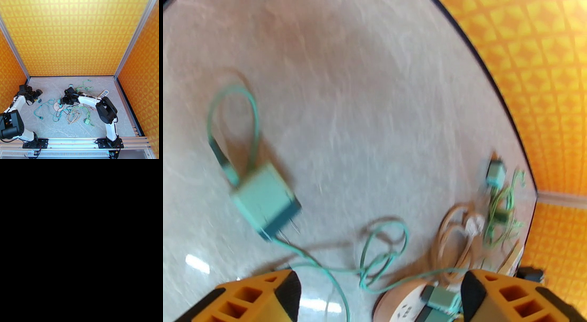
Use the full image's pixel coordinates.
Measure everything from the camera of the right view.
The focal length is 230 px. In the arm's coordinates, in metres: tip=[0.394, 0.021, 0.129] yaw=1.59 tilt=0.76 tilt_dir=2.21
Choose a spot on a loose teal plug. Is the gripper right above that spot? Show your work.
Loose teal plug: pixel (264, 200)
Where the gripper would land: (297, 217)
Error right in the image ≈ -0.033 m
Error up in the image ≈ 0.024 m
Image right, in the arm's axes = (cos(yaw), sin(yaw)) = (cos(1.59), sin(1.59)) = (-0.019, 1.000)
Image up, in the arm's axes = (-sin(yaw), cos(yaw)) = (-1.000, -0.019)
Move = error right × image right + error up × image up = -0.033 × (-0.019, 1.000) + 0.024 × (-1.000, -0.019) = (-0.023, -0.033) m
Target = tip + move = (0.394, 0.021) + (-0.023, -0.033) = (0.371, -0.012) m
Distance to move = √((-0.023)² + (-0.033)²) = 0.040 m
Lined up (within 0.02 m)? 0.040 ≥ 0.02, so no
